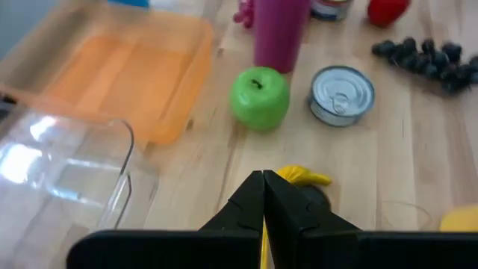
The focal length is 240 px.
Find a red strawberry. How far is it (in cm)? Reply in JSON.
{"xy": [387, 10], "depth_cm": 39.9}
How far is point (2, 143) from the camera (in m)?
0.341
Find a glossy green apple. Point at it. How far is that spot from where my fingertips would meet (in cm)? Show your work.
Where the fingertips would meet: at (263, 179), depth ≈ 11.0 cm
Glossy green apple: at (259, 93), depth ≈ 28.6 cm
Forward = object depth − fingertip depth = 28.6 − 11.0 = 17.6 cm
Right of the fingertips ≈ 1.2 cm
Down from the fingertips ≈ -7.1 cm
Distance = √(forward² + right² + down²) = √(17.6² + 1.2² + (-7.1)²) = 19.0 cm
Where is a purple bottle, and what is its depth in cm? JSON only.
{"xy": [281, 15], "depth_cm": 30.7}
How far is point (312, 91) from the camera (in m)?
0.338
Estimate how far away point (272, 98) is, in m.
0.284
